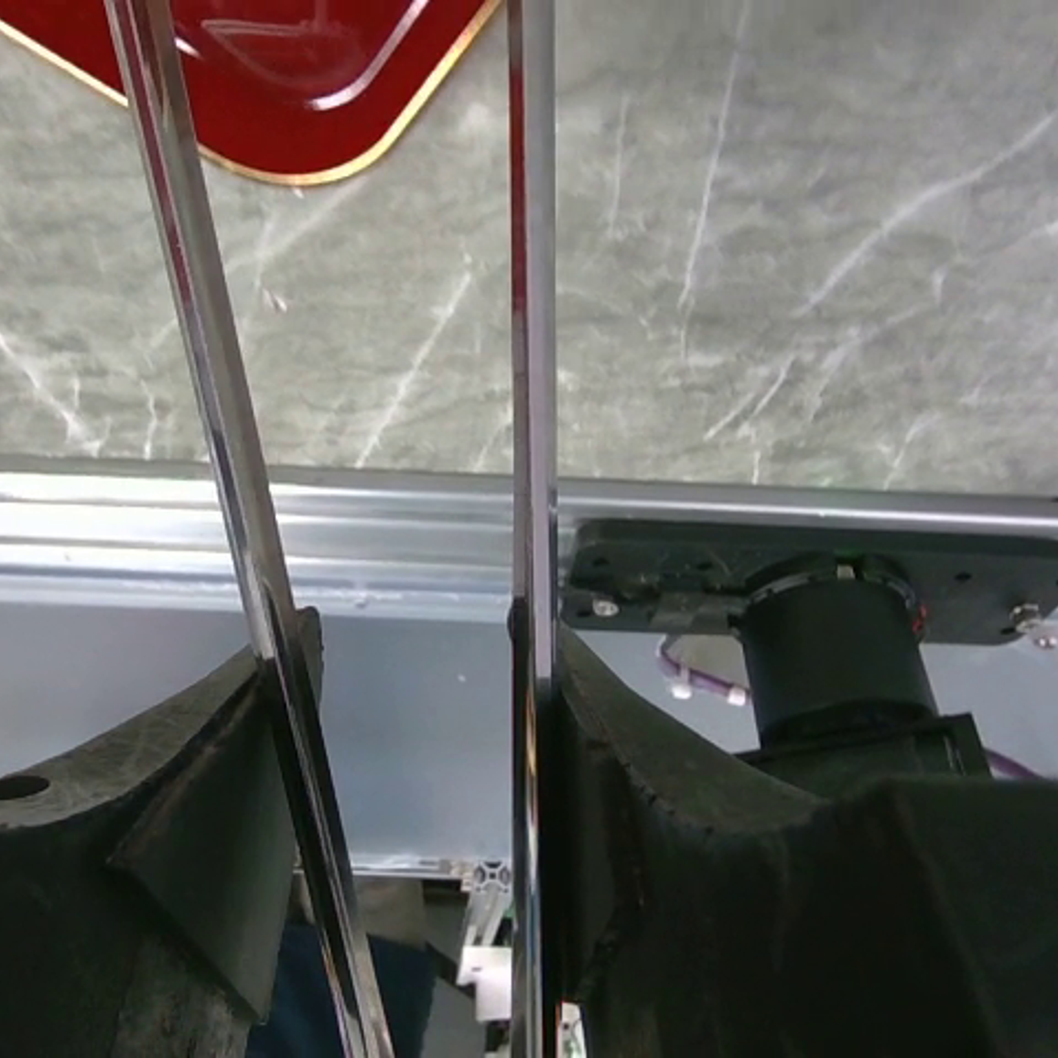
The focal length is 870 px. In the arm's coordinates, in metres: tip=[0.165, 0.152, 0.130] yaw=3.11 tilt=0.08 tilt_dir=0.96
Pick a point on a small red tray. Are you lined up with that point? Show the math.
Small red tray: pixel (300, 87)
Going straight down, the gripper lands at: (456, 214)
Gap right in the image ≈ -0.034 m
Gap up in the image ≈ 0.035 m
Image right, in the arm's axes = (cos(yaw), sin(yaw)) = (cos(3.11), sin(3.11)) = (-1.000, 0.032)
Image up, in the arm's axes = (-sin(yaw), cos(yaw)) = (-0.032, -1.000)
Move = gap right * image right + gap up * image up = -0.034 * (-1.000, 0.032) + 0.035 * (-0.032, -1.000) = (0.033, -0.036) m
Target = tip + move = (0.165, 0.152) + (0.033, -0.036) = (0.198, 0.116) m
Length of the move = sqrt(0.033^2 + (-0.036)^2) = 0.049 m
Lined up (within 0.02 m)? 0.049 >= 0.02, so no
